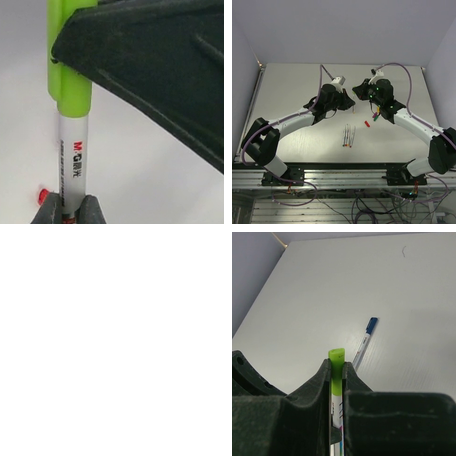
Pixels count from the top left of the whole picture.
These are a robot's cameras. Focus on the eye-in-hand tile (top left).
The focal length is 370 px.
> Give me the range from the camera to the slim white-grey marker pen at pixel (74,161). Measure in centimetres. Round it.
13 centimetres
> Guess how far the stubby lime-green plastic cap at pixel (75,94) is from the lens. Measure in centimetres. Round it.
11 centimetres
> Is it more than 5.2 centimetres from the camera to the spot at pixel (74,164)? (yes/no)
yes
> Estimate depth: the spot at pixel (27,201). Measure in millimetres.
313 millimetres
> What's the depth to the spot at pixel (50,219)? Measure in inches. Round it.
4 inches
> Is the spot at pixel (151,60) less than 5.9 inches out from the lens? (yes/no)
yes
